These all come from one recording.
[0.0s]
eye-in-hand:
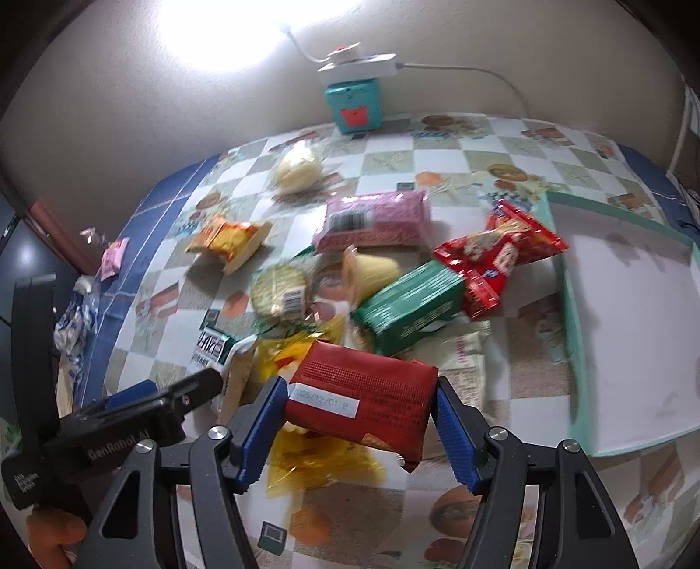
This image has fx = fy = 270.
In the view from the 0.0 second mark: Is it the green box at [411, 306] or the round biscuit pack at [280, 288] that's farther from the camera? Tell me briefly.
the round biscuit pack

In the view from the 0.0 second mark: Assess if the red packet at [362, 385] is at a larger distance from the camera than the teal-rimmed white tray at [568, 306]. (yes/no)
no

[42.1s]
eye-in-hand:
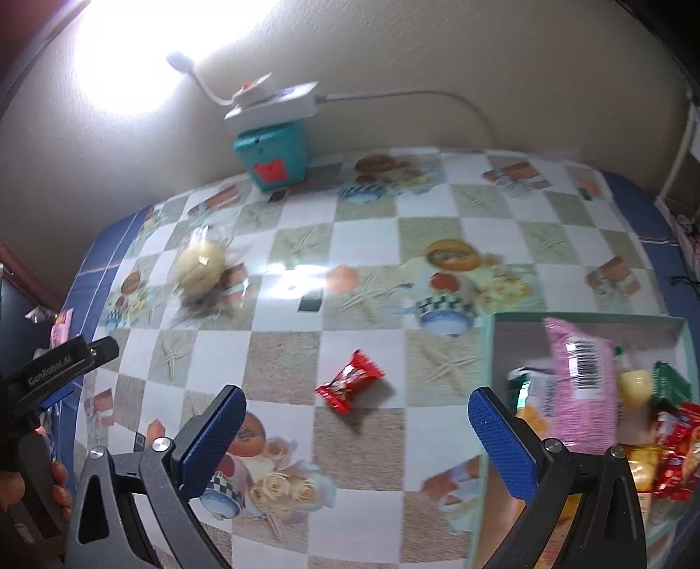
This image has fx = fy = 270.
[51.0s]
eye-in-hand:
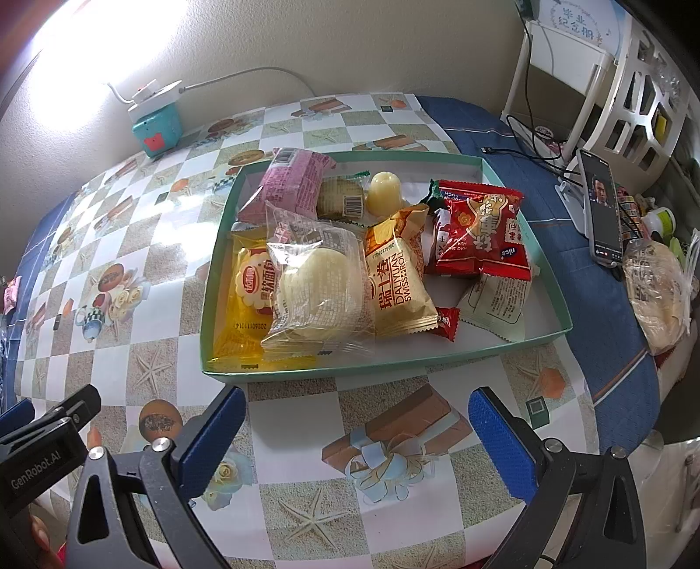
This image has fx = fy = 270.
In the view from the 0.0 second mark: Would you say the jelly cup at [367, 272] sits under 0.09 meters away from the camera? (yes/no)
no

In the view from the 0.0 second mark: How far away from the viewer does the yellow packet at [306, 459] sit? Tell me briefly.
Estimated at 0.135 meters.

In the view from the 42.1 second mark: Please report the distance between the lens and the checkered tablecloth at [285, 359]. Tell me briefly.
Maybe 0.213 meters.

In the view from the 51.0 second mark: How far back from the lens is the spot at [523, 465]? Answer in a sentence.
It's about 0.059 meters away.

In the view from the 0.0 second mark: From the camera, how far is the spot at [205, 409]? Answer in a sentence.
I'd say 0.193 meters.

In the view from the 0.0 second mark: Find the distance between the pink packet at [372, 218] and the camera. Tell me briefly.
Around 0.212 meters.

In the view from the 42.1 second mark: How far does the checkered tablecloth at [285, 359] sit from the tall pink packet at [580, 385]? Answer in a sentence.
That's roughly 0.213 meters.

